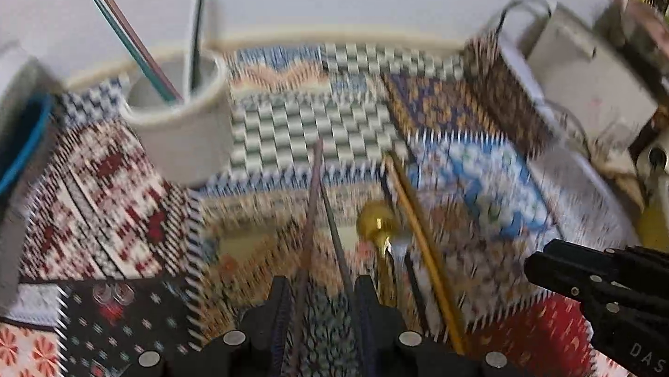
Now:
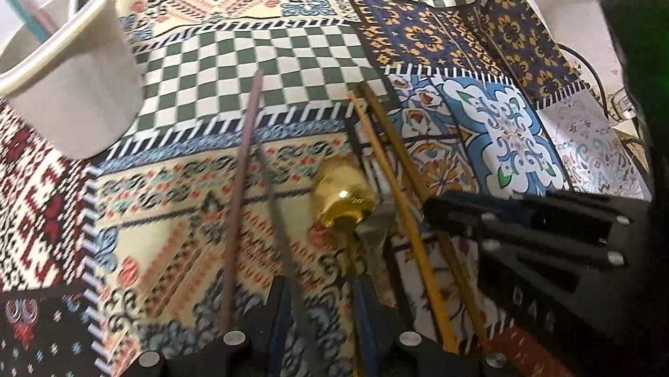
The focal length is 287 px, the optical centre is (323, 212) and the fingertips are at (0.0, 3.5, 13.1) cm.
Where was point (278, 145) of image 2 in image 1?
[336, 190]
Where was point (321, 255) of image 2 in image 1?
[364, 262]
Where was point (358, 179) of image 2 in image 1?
[388, 214]
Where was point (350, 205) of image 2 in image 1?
[383, 230]
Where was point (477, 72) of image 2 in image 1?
[477, 134]
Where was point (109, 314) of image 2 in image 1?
[208, 297]
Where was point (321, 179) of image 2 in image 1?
[364, 214]
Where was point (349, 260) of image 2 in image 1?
[382, 265]
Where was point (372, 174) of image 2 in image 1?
[397, 211]
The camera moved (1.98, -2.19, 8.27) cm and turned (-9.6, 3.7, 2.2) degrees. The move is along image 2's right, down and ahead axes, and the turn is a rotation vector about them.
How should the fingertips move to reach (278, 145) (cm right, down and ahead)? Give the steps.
In image 1: (336, 190)
Lens distortion: small
Corrected for the turn = (336, 190) rotated by (9.6, -3.7, -2.2) degrees = (316, 140)
Disparity in x = 316 - 278 = 38 px
Pixels from centre = 316 - 323 = -7 px
Depth = (focal length * move right - pixels from centre * move ahead) / disparity = (287 * 1.98 - (-7) * 8.27) / 38 = (568.26 - (-57.89)) / 38 = 626.15 / 38 = 16.5 cm
Right of the camera ≈ -2.7 cm
Down from the camera ≈ -4.0 cm
Offset = (right, down, depth) - fingertips = (-2.7, -4.0, 16.5) - (0.0, 3.5, 13.1) = (-2.7, -7.5, 3.4) cm
Would the fingertips close on that exact spot? no
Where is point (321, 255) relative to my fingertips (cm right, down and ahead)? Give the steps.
In image 1: (364, 262)
Lens distortion: small
Corrected for the turn = (364, 262) rotated by (9.6, -3.7, -2.2) degrees = (346, 212)
Disparity in y = 212 - 255 = -43 px
Pixels from centre = 212 - 212 = 0 px
Depth = (focal length * move down - pixels from centre * move ahead) / disparity = (287 * (-2.19) - 0 * 8.27) / (-43) = (-628.53 - 0) / (-43) = -628.53 / (-43) = 14.6 cm
Right of the camera = (x - centre x) * depth / focal length = (321 - 323) * 14.6 / 287 = -0.1 cm
Down from the camera = (y - centre y) * depth / focal length = (255 - 212) * 14.6 / 287 = 2.2 cm
Offset = (right, down, depth) - fingertips = (-0.1, 2.2, 14.6) - (0.0, 3.5, 13.1) = (-0.1, -1.3, 1.5) cm
Would the fingertips close on that exact spot? no
